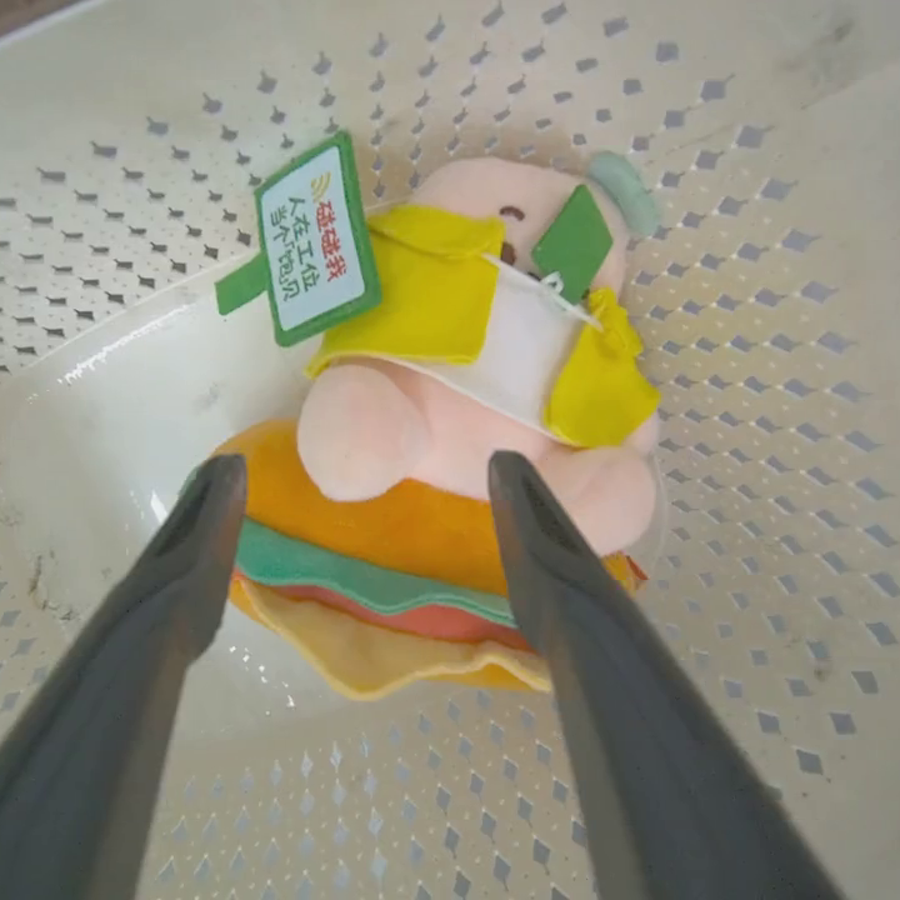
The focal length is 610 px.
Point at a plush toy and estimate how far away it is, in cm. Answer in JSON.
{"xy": [483, 366], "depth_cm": 16.6}
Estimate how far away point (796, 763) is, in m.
0.159
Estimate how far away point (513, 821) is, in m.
0.201
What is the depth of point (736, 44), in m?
0.117
